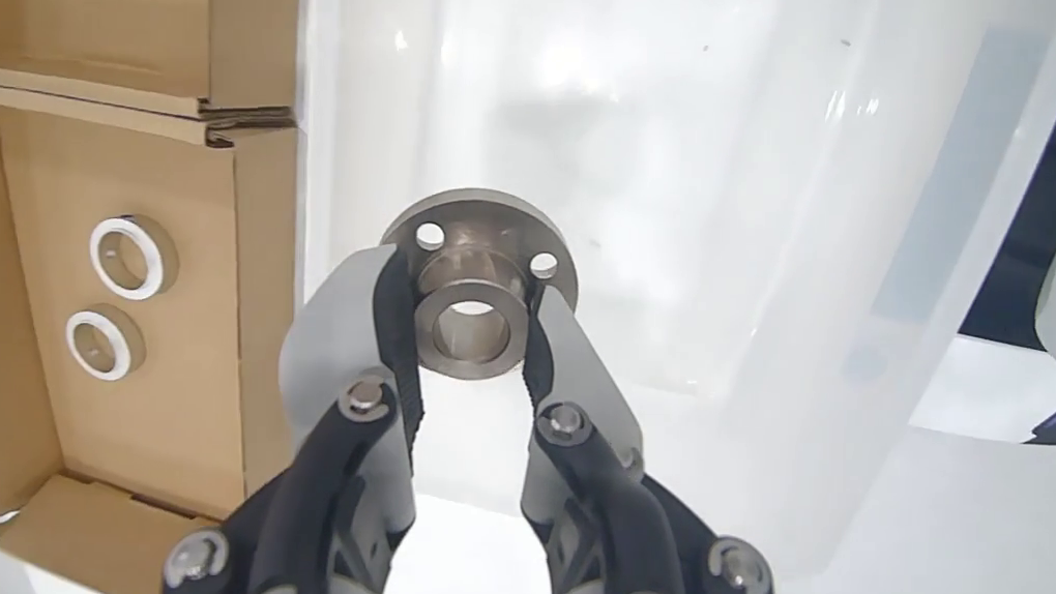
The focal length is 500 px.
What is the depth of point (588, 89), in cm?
21.5
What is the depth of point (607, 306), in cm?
24.9
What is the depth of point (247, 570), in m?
0.071
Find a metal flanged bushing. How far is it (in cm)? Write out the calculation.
Position in the image: (478, 249)
Edges: (458, 191), (513, 365)
Size in pixels = √((513 − 458)² + (365 − 191)²) = 182 px
Real size ≈ 4.8 cm
Distance = focal length × real size ÷ size in pixels = 500 × 4.8 ÷ 182 = 13.2 cm
